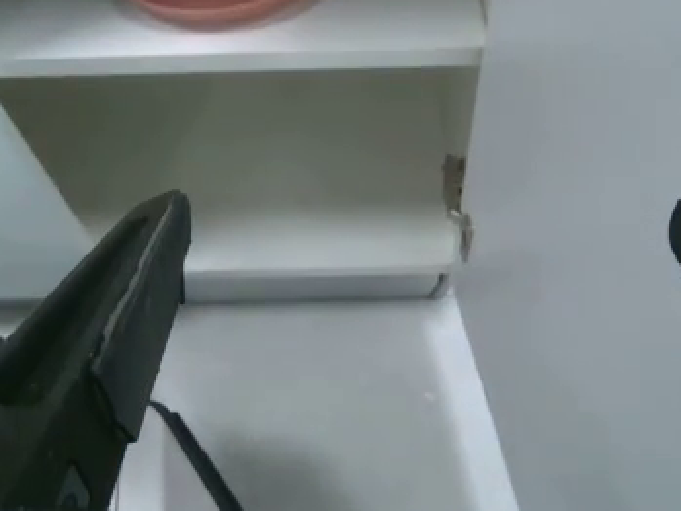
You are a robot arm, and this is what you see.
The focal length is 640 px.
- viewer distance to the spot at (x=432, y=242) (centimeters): 68.3
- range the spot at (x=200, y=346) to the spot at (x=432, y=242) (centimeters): 32.0
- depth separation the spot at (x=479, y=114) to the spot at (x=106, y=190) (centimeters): 22.3
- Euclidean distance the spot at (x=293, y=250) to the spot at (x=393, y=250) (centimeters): 10.8
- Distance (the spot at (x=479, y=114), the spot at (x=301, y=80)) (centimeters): 34.1
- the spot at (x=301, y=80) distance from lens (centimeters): 81.6
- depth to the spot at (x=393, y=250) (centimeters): 68.8
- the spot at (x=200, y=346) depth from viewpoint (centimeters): 80.2
